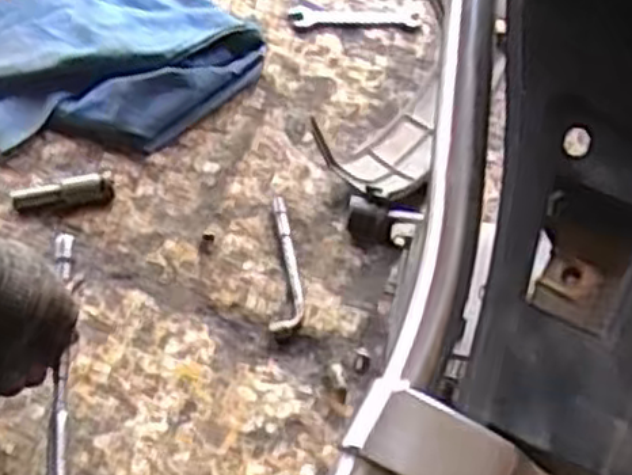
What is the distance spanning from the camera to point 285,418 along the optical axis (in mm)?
653

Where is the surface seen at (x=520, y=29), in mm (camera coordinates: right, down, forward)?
(70, -72, 332)

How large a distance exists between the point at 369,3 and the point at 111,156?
0.281 meters

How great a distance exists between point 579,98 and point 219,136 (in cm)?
49.6

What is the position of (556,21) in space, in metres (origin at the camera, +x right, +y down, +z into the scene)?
(0.081, -0.073, 0.326)

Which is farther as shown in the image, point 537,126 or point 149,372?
point 149,372

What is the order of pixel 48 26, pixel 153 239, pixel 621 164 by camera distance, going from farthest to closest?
pixel 48 26
pixel 153 239
pixel 621 164

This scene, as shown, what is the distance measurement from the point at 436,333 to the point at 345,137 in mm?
496

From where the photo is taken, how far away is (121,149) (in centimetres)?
76.8

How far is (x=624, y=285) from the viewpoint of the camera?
1.028ft

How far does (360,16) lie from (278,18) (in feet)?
0.242

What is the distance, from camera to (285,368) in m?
0.674

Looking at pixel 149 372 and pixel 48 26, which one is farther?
pixel 48 26

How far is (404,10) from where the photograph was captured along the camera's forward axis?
86.6cm

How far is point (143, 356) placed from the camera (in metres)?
0.672

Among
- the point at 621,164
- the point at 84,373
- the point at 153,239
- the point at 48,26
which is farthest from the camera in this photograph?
the point at 48,26

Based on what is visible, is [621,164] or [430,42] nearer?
[621,164]

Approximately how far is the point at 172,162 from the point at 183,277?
0.352ft

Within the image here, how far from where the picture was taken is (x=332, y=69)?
2.742 feet

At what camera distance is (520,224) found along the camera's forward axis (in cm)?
31.7

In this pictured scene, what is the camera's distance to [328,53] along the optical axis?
843 mm

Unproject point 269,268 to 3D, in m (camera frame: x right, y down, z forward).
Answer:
(-0.035, 0.023, 0.717)

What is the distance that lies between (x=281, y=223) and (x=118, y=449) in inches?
8.18
